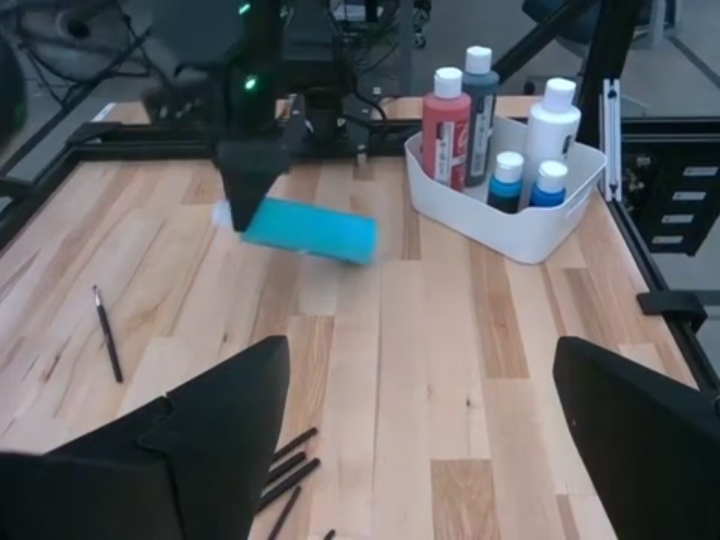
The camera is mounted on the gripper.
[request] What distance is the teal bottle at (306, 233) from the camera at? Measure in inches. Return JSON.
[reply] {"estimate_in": 18.4}
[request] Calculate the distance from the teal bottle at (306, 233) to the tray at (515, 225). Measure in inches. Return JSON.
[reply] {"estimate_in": 8.3}
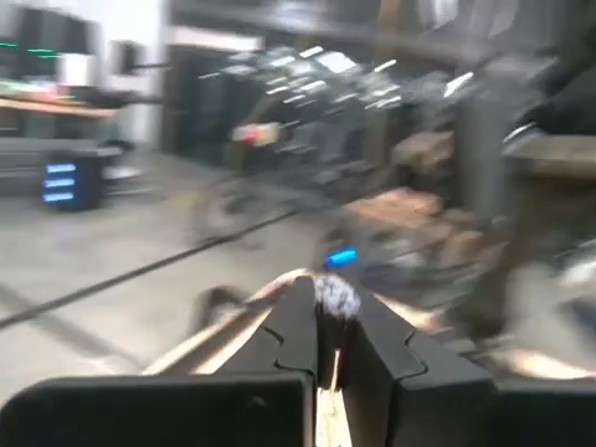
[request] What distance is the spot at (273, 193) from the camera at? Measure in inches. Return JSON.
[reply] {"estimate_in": 181.3}
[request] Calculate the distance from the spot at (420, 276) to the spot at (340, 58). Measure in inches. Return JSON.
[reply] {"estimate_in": 101.1}
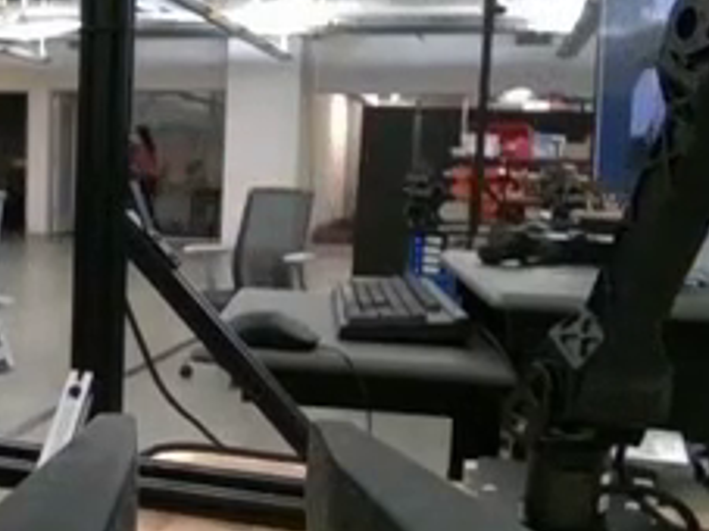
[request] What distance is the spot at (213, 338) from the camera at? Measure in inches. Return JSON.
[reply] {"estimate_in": 30.9}
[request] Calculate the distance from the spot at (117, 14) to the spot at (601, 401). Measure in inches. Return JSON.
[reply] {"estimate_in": 17.6}
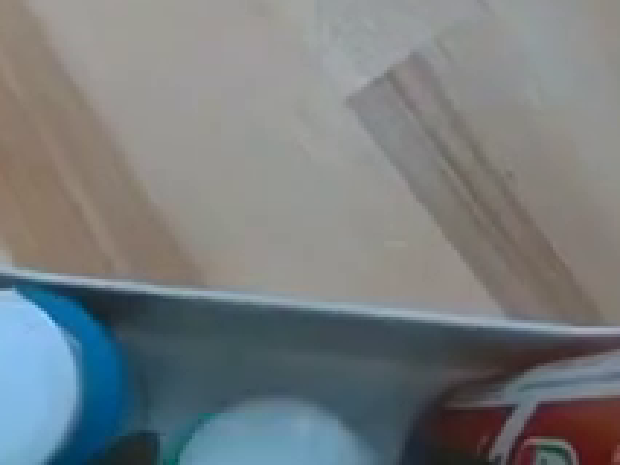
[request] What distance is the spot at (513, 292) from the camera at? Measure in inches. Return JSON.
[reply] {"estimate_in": 9.3}
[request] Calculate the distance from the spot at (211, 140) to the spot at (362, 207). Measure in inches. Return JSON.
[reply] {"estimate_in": 1.6}
